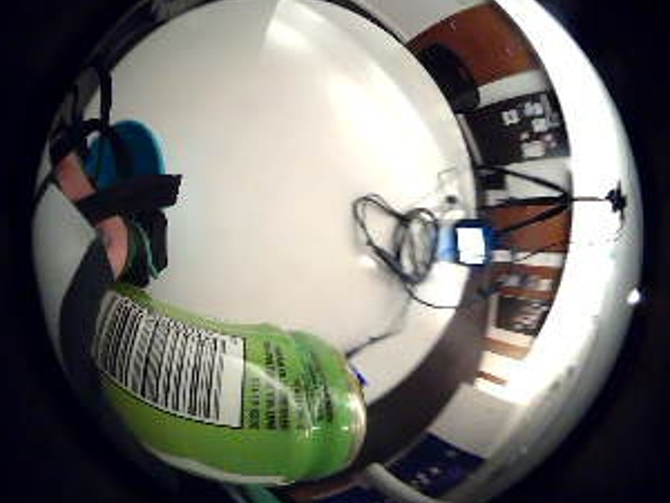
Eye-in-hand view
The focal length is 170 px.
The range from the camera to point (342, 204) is 25.5cm.
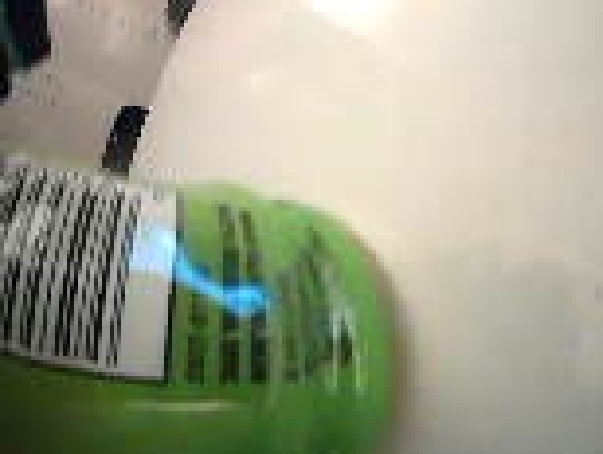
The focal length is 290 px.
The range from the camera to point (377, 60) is 5.6cm.
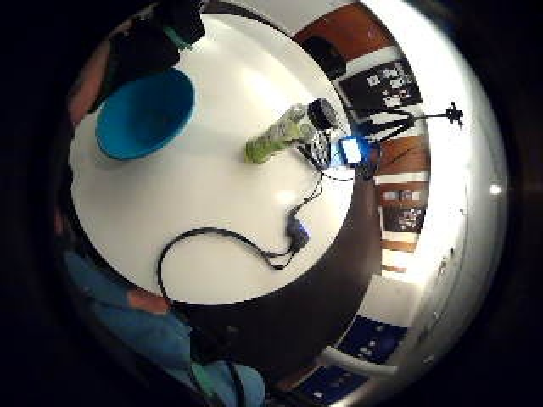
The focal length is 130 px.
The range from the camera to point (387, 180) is 377.0cm.
